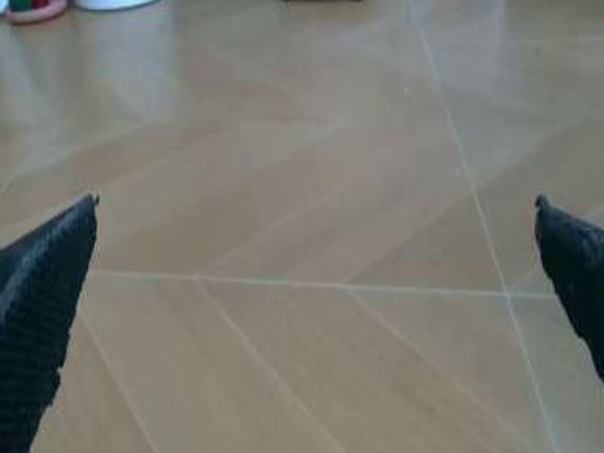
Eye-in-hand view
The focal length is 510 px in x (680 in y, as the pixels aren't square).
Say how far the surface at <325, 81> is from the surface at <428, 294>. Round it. 59 centimeters.
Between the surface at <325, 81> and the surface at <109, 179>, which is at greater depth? The surface at <325, 81>.
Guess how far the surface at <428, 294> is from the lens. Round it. 64 centimeters.
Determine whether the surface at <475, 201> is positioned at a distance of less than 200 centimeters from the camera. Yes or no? Yes.
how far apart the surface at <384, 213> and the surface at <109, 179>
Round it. 47 centimeters.
